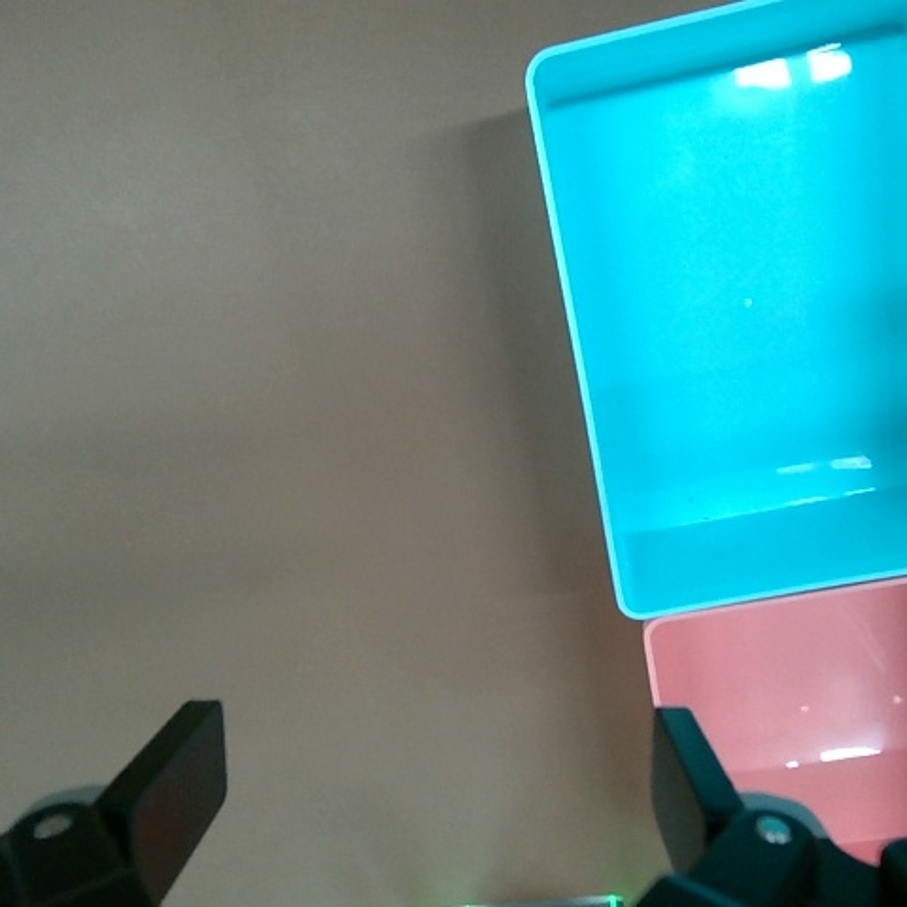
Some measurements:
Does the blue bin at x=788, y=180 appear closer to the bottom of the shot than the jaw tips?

No.

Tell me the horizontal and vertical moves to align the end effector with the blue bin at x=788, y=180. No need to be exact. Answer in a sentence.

You point straight at the blue bin after moving 202 millimeters right and 200 millimeters up.

